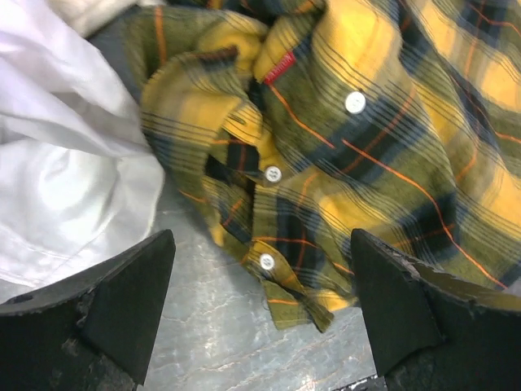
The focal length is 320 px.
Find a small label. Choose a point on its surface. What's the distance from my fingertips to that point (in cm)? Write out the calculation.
Where the fingertips would meet: pixel (260, 236), depth ≈ 14.9 cm
Small label: pixel (288, 60), depth ≈ 19.8 cm
Forward = object depth − fingertip depth = 19.8 − 14.9 = 4.9 cm
Right of the fingertips ≈ 1.7 cm
Down from the fingertips ≈ -10.3 cm
Total distance = √(forward² + right² + down²) = √(4.9² + 1.7² + (-10.3)²) = 11.5 cm
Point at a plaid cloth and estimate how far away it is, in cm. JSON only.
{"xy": [247, 83], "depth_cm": 21.6}
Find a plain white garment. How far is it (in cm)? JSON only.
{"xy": [82, 174], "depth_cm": 23.0}
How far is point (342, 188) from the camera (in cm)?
26.7
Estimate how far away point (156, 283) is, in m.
0.125
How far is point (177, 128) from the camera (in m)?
0.169
